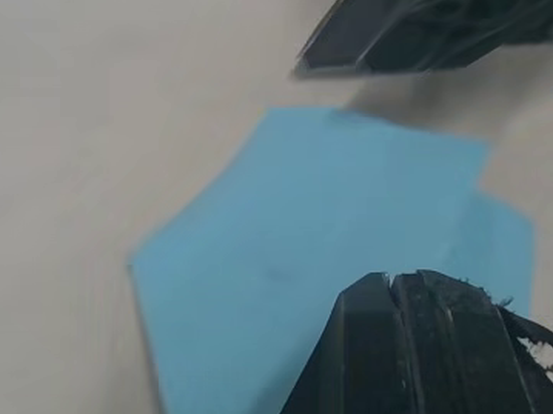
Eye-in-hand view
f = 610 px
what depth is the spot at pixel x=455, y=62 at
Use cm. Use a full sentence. The estimated depth of the spot at pixel x=455, y=62 from the camera is 16.3cm.
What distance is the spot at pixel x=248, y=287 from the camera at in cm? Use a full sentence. The estimated depth of the spot at pixel x=248, y=287 from the camera is 12.8cm.
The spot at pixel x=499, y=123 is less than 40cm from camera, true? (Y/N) Y
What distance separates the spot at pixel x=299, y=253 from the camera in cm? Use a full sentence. Looking through the camera, the spot at pixel x=299, y=253 is about 13.5cm away.
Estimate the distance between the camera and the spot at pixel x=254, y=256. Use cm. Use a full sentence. The spot at pixel x=254, y=256 has a depth from the camera of 13.4cm.
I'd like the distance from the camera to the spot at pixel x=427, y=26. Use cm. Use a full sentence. The photo places the spot at pixel x=427, y=26 at a depth of 15.1cm.
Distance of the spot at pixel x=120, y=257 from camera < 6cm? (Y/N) N
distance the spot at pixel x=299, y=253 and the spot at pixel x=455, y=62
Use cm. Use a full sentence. The real-world distance between the spot at pixel x=299, y=253 and the spot at pixel x=455, y=62 is approximately 7.2cm.
